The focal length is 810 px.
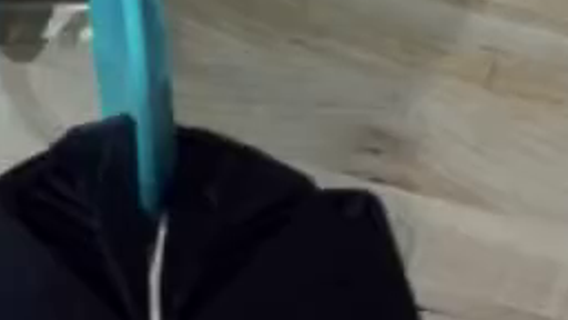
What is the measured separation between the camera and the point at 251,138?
389 mm

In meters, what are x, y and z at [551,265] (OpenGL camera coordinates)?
(0.130, -0.051, -0.439)

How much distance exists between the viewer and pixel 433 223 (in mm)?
420

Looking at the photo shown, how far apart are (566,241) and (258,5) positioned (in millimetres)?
196

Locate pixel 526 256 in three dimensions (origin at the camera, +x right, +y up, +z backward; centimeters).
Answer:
(11.8, -4.7, -43.5)

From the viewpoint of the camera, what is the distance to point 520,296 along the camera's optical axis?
441 millimetres

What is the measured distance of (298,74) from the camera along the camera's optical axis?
384mm

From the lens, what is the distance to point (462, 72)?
0.40m

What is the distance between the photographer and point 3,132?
0.36 meters

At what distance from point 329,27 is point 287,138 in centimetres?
5.6

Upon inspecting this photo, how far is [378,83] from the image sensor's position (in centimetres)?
39.3

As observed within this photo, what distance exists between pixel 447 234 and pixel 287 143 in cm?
9.4

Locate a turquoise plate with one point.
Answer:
(120, 10)

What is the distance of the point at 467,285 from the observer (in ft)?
1.42

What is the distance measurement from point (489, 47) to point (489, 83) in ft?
0.06
